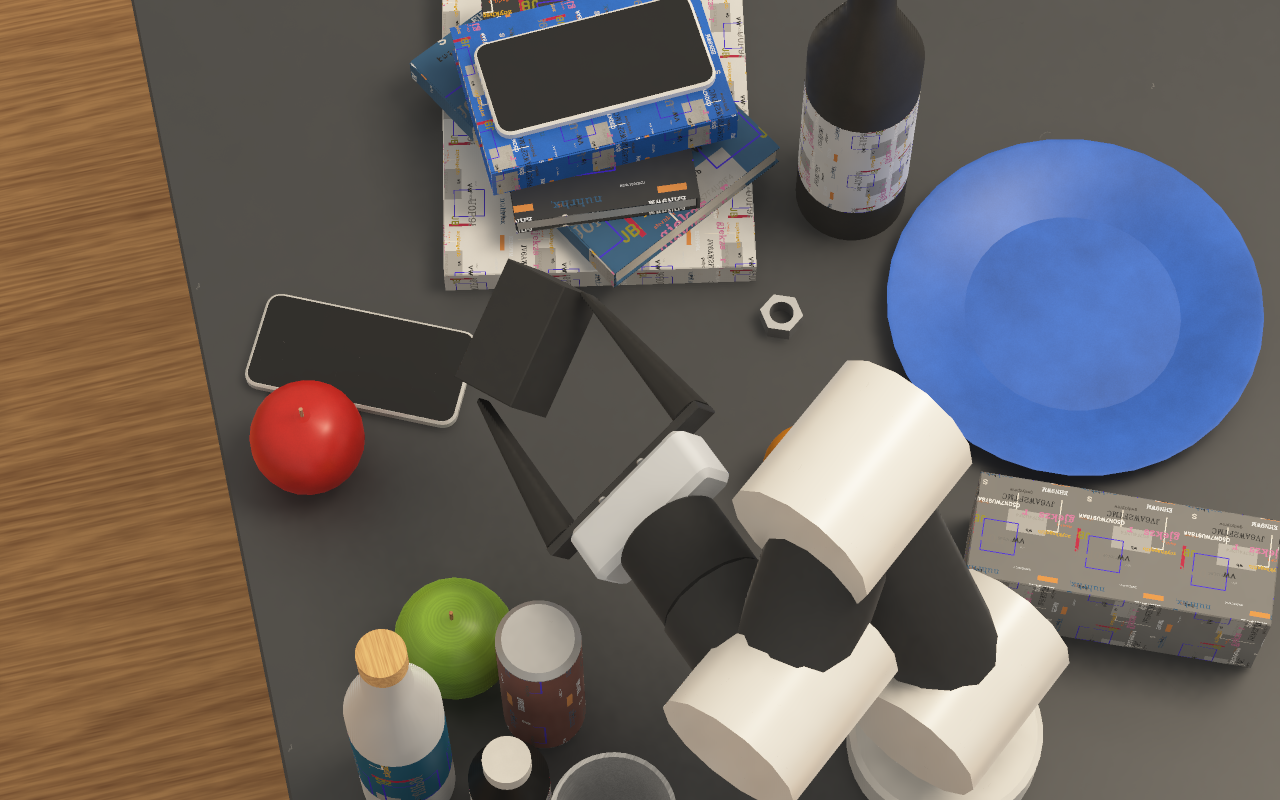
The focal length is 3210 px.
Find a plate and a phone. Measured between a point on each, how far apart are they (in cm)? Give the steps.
Plate: pixel (1075, 306), depth ≈ 219.4 cm
Phone: pixel (594, 67), depth ≈ 216.6 cm
Difference in the image plane ≈ 36.5 cm
Depth difference = 219.4 − 216.6 = 2.8 cm
Total distance = √(difference in the image plane² + depth difference²) = √(36.5² + 2.8²) = 36.6 cm
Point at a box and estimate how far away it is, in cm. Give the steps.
Location: (525, 339)
Opposite edges: (498, 400), (554, 277)
Size in the image = √((554 − 498)² + (400 − 277)²) = 135 px
Real size ≈ 8.3 cm
Depth = focal length × real size / size in the image = 3210 × 8.3 / 135 = 197.4 cm
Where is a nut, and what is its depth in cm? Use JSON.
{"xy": [781, 306], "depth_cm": 219.2}
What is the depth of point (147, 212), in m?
2.94
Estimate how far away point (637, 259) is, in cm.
217.7
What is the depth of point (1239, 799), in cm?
205.0
